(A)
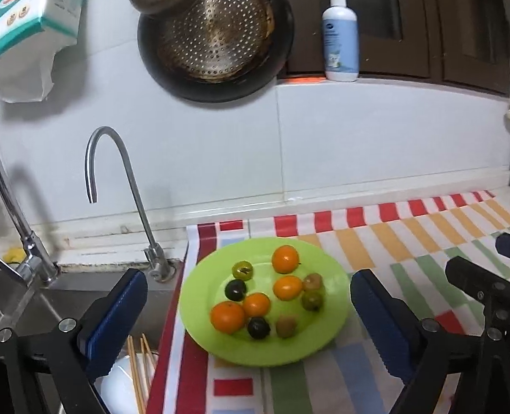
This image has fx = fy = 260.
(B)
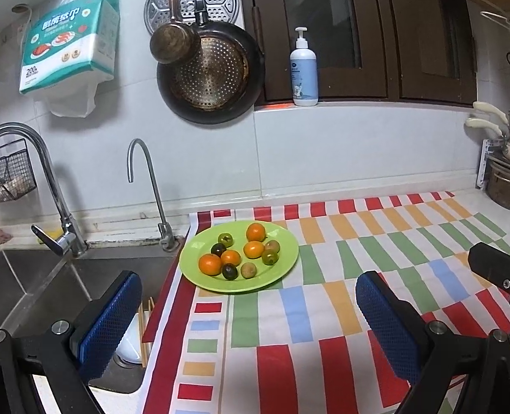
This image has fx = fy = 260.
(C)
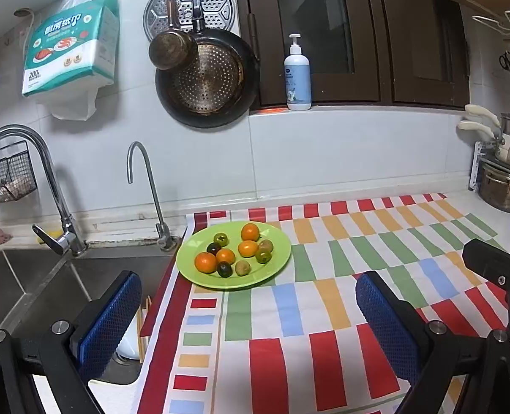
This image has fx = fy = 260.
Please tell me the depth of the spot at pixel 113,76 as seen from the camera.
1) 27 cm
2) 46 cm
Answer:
2
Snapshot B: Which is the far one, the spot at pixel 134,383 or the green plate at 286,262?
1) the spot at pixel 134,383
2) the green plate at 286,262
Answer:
2
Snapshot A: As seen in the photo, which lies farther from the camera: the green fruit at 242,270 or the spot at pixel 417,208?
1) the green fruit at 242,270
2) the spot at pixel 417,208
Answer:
2
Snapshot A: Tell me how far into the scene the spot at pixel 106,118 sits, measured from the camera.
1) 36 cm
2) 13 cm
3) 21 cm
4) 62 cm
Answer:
1
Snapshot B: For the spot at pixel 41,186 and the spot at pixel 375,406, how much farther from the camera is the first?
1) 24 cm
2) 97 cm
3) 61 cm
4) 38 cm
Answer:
4
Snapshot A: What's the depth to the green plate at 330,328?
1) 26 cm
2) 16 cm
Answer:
1
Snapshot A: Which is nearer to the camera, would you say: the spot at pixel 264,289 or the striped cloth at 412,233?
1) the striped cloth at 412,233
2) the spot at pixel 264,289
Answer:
2
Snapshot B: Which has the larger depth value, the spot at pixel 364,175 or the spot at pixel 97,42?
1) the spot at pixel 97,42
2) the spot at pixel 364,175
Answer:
2
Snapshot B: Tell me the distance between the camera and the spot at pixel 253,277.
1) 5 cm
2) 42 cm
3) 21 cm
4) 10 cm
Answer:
2
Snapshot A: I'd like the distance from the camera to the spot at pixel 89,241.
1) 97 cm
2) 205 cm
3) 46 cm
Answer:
3
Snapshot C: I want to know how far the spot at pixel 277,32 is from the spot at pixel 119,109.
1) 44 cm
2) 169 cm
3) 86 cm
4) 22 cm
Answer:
1
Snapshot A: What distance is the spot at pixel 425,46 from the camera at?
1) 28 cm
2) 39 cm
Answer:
2
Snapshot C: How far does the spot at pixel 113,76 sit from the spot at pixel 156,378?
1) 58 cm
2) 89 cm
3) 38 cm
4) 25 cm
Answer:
1
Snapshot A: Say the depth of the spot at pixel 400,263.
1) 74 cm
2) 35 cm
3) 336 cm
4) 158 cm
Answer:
2
